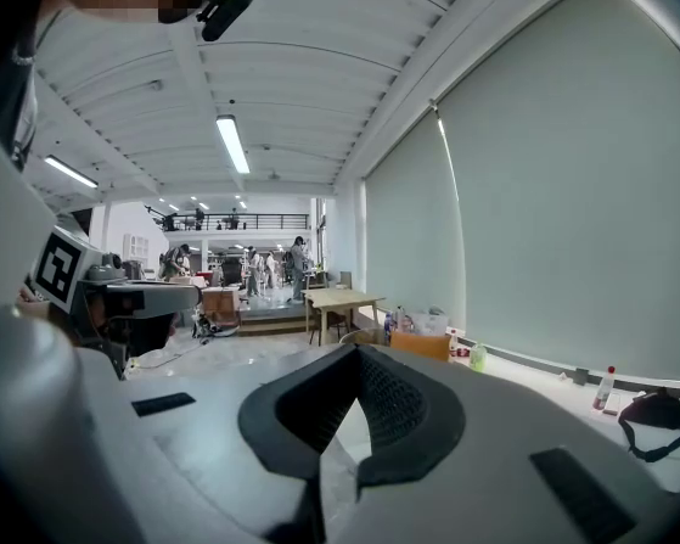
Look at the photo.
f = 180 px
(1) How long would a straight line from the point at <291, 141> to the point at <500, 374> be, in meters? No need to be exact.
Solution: 3.2 m.
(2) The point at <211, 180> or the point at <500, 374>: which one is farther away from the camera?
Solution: The point at <211, 180>.
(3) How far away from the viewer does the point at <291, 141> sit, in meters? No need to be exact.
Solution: 2.2 m.
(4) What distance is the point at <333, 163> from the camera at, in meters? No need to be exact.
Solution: 2.9 m.
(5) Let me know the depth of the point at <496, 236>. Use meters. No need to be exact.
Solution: 0.9 m.
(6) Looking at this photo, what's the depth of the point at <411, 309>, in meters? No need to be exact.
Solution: 1.9 m.
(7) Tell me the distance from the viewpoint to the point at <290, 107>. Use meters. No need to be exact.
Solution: 1.6 m.
